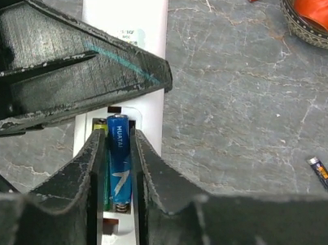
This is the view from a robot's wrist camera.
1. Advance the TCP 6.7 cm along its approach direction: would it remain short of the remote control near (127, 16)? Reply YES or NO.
NO
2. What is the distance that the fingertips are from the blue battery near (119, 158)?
roughly 0.010 m
